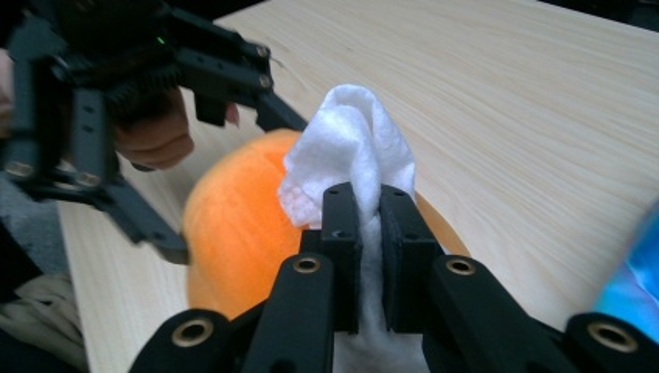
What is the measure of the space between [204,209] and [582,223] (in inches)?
9.51

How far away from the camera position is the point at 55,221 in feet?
3.844

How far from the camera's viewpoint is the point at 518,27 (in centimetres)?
40.8

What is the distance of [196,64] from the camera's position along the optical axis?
172 mm

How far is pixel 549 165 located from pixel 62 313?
0.452 metres

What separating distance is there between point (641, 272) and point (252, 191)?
0.561 ft

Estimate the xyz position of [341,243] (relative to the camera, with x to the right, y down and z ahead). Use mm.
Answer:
(3, 12, 74)

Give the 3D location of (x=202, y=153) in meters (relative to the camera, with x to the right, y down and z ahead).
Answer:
(-0.117, -0.032, 0.315)

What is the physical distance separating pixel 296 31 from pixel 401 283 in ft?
1.485

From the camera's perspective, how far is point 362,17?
46.6cm

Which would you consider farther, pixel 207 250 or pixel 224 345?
pixel 207 250

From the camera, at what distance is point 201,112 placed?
0.202 m

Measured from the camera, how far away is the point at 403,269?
2.95 inches

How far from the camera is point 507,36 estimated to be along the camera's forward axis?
39.6cm

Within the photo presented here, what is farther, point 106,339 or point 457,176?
point 457,176

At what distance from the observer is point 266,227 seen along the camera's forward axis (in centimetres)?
10.8

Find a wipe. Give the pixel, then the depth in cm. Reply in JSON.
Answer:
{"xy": [353, 151], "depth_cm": 10.0}
